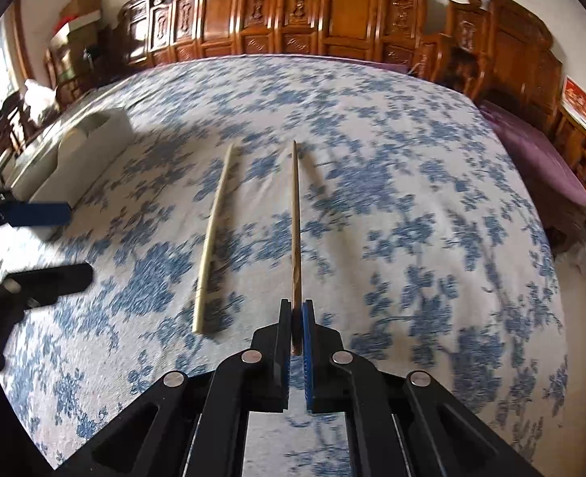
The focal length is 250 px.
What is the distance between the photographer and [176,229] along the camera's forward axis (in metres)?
0.184

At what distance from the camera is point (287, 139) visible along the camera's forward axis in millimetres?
255

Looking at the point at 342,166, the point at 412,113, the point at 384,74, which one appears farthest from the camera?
the point at 384,74

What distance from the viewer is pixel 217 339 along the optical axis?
134mm

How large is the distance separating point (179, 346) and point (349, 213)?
0.153m

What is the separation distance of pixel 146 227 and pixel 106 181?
12.6 centimetres

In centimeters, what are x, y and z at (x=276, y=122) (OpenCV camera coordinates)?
(-2.1, -14.2, 28.2)

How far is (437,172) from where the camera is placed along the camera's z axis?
224 millimetres

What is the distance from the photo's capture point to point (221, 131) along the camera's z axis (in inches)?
10.76

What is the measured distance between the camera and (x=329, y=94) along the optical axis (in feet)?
1.121

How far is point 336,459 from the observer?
91 millimetres

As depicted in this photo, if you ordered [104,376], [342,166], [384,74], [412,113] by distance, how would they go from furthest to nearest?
[384,74] > [412,113] > [342,166] > [104,376]

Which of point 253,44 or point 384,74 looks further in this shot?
point 253,44

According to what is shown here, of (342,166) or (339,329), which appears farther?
(342,166)

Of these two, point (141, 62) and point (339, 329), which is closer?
point (339, 329)

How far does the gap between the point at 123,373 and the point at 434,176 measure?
313 millimetres

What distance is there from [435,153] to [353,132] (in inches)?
3.94

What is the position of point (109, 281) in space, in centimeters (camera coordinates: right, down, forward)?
(-14.5, 3.2, 15.6)

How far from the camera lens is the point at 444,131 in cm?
28.5

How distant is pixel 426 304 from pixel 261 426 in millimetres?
125

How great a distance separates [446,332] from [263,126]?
10.86 inches

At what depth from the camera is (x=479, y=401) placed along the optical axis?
9.8cm

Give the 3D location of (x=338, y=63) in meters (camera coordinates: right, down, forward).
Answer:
(0.107, -0.419, 0.482)
